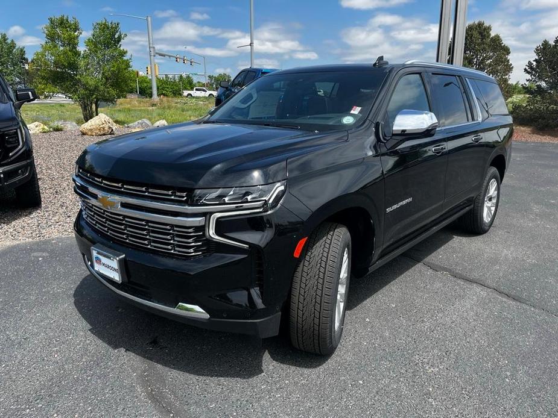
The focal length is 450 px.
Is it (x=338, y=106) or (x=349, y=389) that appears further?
(x=338, y=106)

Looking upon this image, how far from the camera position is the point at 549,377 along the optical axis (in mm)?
2592

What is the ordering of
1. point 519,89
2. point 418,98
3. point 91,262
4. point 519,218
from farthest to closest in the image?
point 519,89, point 519,218, point 418,98, point 91,262

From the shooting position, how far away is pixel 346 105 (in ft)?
10.8

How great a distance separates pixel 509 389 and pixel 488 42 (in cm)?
2127

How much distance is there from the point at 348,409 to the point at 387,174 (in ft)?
4.94

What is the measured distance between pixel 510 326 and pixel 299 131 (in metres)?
2.05

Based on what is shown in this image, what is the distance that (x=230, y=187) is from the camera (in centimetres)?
220

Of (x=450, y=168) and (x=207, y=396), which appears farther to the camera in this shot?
(x=450, y=168)

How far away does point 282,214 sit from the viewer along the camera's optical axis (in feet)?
7.38

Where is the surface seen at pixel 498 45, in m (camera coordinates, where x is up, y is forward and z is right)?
(7.48, 20.34, 10.03)

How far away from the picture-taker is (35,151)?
1000 centimetres

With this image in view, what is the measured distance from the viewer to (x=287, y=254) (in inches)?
90.5

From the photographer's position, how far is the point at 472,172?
449cm

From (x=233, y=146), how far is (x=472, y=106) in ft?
9.96

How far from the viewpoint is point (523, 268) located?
426 centimetres

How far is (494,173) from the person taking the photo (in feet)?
16.8

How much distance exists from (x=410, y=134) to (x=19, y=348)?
301 centimetres

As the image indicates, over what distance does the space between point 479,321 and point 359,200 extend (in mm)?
1416

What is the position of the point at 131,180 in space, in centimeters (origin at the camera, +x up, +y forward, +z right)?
(15, 240, -80)

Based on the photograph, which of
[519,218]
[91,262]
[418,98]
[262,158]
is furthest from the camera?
[519,218]

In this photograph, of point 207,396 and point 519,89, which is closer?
point 207,396

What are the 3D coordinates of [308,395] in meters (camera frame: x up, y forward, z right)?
(-1.03, 2.45, 0.16)
